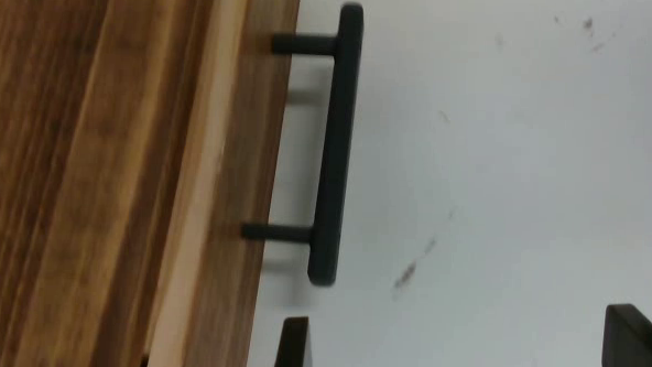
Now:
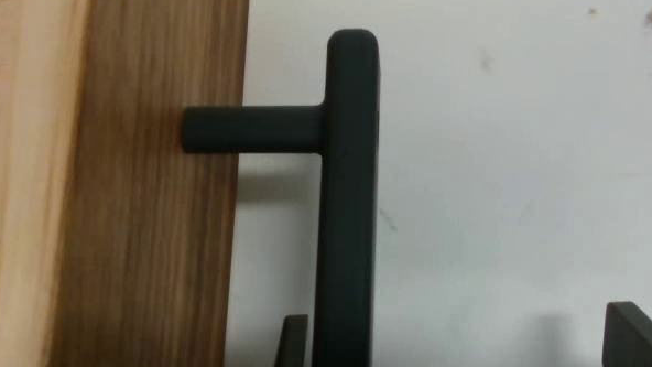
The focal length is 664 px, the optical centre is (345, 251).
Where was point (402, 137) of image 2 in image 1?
[457, 79]
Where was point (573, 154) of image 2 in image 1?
[544, 92]
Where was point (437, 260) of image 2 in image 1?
[473, 137]
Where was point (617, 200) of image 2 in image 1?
[564, 113]
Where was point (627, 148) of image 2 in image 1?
[571, 90]
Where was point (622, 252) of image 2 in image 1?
[565, 137]
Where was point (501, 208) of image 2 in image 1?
[507, 115]
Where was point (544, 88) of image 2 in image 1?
[531, 61]
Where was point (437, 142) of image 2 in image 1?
[476, 83]
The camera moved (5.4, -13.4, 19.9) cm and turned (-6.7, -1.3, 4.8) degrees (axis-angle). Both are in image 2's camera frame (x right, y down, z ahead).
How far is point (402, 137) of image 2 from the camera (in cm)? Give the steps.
Same point in image 1: (457, 79)
Lens distortion: small
With the camera's turn undone = (457, 79) rotated by (6.7, 1.3, -4.8) degrees = (458, -18)
Shift in y = -18 − 137 = -155 px
Pixels from centre = -18 − 251 = -269 px
Depth = (focal length × move down − pixels from centre × move ahead) / shift = (664 × (-13.4) − (-269) × 19.9) / (-155) = (-8897.6 − (-5353.1)) / (-155) = -3544.5 / (-155) = 22.9 cm
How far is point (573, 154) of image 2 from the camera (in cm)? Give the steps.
Same point in image 1: (544, 92)
Lens distortion: small
With the camera's turn undone = (544, 92) rotated by (6.7, 1.3, -4.8) degrees = (550, -12)
Shift in y = -12 − 154 = -166 px
Pixels from centre = -12 − 251 = -263 px
Depth = (focal length × move down − pixels from centre × move ahead) / shift = (664 × (-13.4) − (-263) × 19.9) / (-166) = (-8897.6 − (-5233.7)) / (-166) = -3663.9 / (-166) = 22.1 cm
